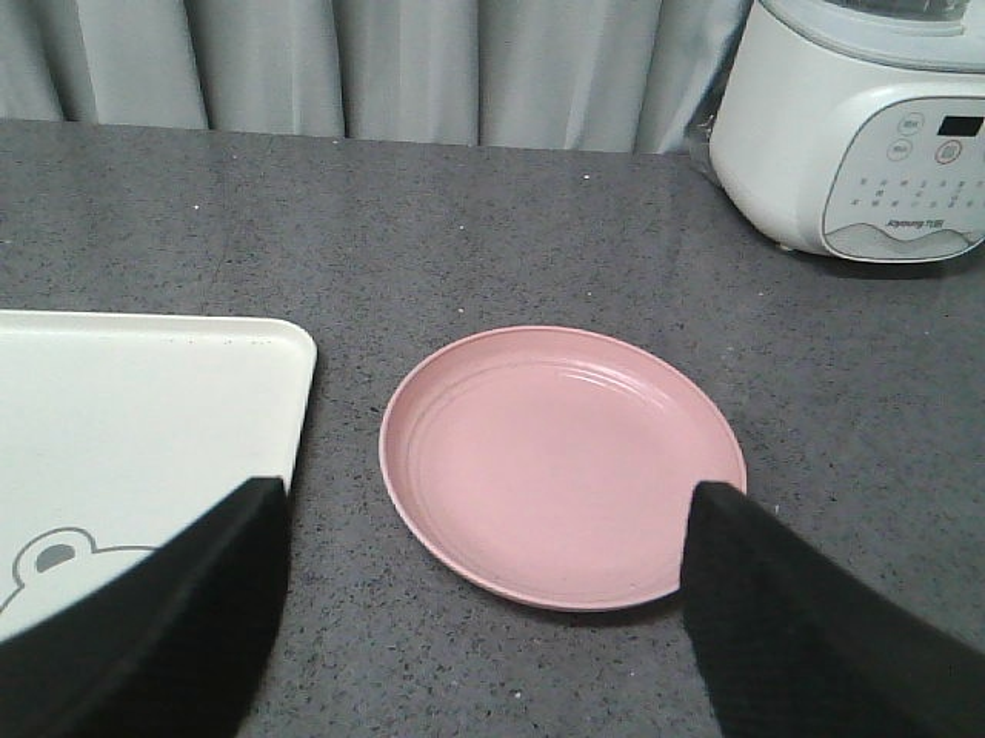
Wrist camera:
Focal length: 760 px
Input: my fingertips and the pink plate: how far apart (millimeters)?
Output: 318
